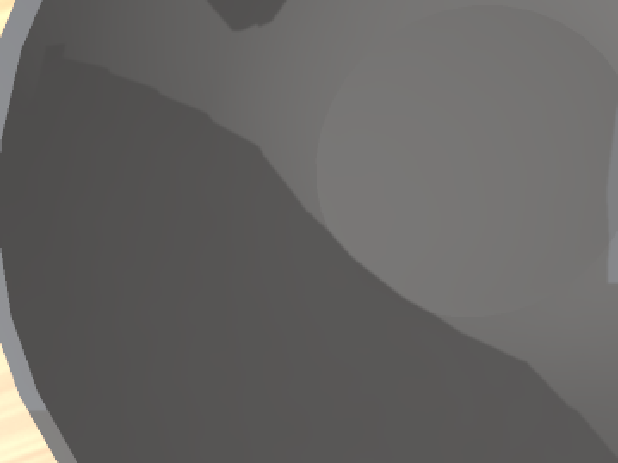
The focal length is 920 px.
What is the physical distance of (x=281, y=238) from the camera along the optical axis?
0.609 feet

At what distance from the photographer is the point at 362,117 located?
0.178 metres

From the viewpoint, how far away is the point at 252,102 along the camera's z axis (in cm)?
17.4

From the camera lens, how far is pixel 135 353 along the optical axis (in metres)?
0.164

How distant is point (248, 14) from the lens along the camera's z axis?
0.163m

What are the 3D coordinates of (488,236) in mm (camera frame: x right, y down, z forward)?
(36, 1, 186)

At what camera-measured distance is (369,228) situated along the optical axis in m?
0.186

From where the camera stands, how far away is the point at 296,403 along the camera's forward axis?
7.26 inches

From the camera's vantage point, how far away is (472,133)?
179mm

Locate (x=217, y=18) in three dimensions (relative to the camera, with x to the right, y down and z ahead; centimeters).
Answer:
(-1.5, -3.6, 15.9)
